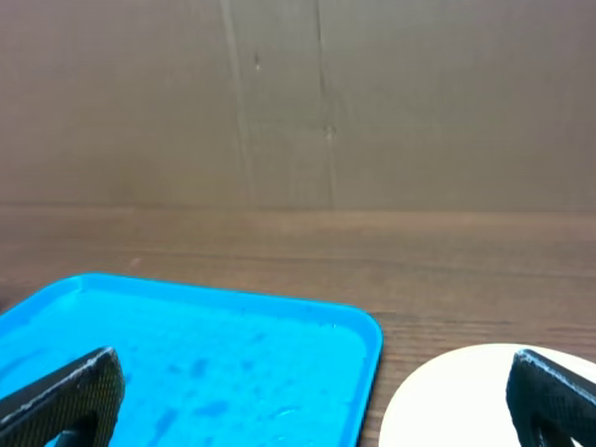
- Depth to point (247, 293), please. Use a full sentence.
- Point (247, 293) appears at a camera distance of 43.5 cm.
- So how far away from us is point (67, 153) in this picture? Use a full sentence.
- Point (67, 153) appears at a camera distance of 77.8 cm.
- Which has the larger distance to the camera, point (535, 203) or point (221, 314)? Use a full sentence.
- Given point (535, 203) and point (221, 314), the farther one from the lens is point (535, 203).
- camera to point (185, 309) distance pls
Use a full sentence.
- The distance between the lens and point (185, 309) is 44.5 cm.
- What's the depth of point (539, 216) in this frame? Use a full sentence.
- The z-distance from the camera to point (539, 216) is 55.0 cm.
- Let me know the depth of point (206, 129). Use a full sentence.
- Point (206, 129) has a depth from the camera of 66.4 cm.
